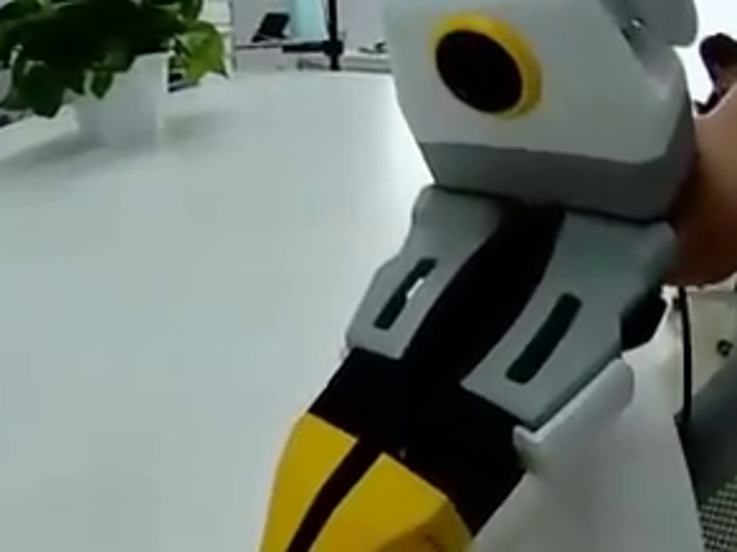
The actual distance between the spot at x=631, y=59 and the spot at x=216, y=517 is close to 179 millimeters.
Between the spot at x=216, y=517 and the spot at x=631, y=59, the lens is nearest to the spot at x=631, y=59.
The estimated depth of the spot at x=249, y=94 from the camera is 1138 millimeters.
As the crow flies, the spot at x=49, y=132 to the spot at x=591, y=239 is 1020 millimeters.
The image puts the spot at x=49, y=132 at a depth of 869 millimeters.
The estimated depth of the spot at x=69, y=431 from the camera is 189 millimeters.
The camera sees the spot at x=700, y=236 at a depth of 143 millimeters.
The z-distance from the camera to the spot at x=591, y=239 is 127 millimeters.
